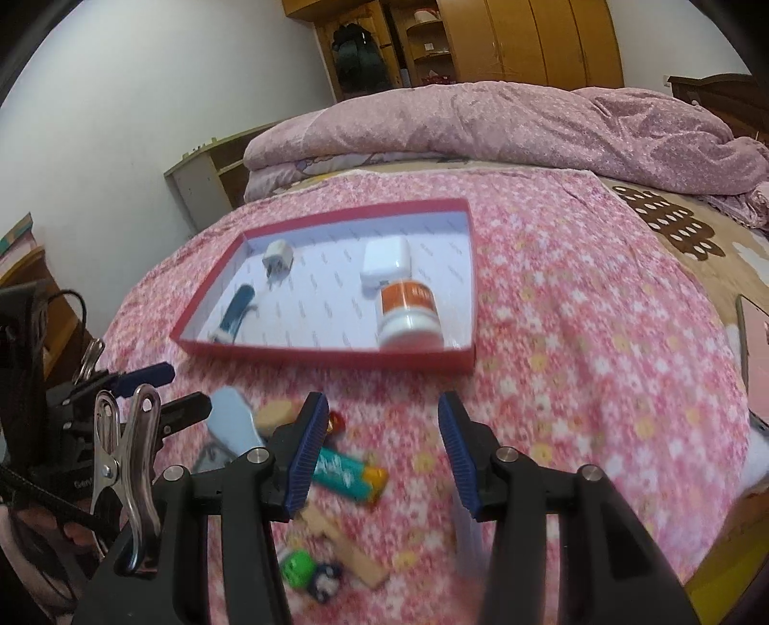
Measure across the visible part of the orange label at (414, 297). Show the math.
True span ≈ 3.3 cm
Endpoints: (381, 298), (433, 297)
Apparent span = √((433 − 381)² + (298 − 297)²) = 52 px
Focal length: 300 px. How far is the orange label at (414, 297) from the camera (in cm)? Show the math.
Distance from the camera = focal length × true span / apparent span = 300 × 3.3 / 52 = 19.0 cm
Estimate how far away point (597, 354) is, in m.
0.15
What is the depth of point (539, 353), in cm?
17.7
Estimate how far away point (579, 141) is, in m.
0.43
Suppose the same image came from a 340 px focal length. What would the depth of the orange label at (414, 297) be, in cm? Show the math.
Distance from the camera = focal length × true span / apparent span = 340 × 3.3 / 52 = 21.6 cm
